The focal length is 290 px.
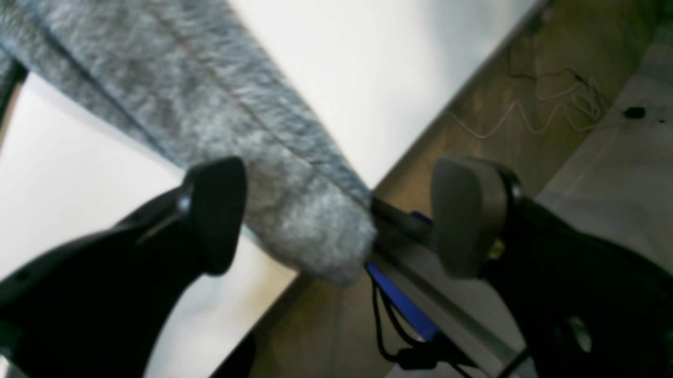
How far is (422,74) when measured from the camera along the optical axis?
0.160 meters

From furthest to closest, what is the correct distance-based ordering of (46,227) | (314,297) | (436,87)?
1. (314,297)
2. (436,87)
3. (46,227)

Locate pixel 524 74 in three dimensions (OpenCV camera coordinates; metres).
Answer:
(0.760, -0.488, 1.179)

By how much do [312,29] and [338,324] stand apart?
1.122m

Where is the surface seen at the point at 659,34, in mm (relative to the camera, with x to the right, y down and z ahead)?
(1584, -785, 1379)

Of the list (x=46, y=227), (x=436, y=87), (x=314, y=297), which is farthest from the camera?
(x=314, y=297)

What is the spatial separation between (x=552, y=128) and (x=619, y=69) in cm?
47.0

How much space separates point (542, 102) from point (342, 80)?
4.730 feet

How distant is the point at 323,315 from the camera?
3.483 ft

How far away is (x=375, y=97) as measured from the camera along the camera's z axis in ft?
0.509

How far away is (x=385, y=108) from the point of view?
0.521 feet

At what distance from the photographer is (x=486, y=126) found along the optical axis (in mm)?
1179

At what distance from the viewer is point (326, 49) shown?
13.9cm

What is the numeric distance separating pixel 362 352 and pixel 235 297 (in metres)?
1.188

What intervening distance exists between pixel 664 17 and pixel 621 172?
89.0 cm

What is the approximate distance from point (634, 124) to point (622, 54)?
33.8 centimetres

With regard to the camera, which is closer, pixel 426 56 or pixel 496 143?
pixel 426 56

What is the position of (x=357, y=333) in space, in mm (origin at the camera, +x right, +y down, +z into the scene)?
(62, 560, 1131)

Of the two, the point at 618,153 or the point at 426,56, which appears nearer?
the point at 426,56

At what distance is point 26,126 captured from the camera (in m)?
0.108

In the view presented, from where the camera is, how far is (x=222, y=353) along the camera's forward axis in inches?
6.16

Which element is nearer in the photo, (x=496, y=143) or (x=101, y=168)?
(x=101, y=168)

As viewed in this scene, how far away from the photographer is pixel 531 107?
1228 mm
